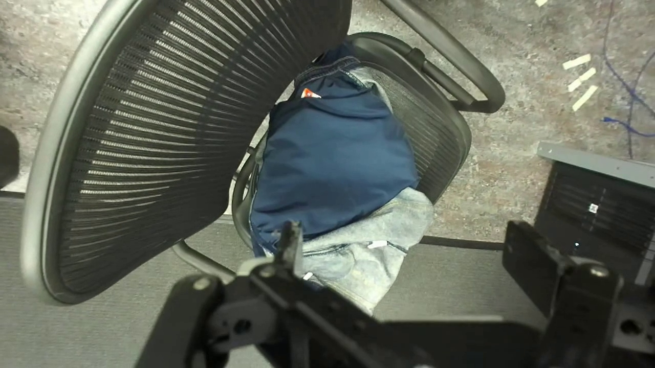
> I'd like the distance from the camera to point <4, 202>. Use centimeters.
About 119.0 cm.
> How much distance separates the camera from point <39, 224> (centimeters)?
About 28.9 cm.
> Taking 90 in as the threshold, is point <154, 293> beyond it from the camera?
No.
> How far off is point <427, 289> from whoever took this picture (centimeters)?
About 148.6 cm.
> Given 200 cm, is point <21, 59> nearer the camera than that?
Yes.
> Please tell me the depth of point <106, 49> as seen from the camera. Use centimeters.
About 25.9 cm.
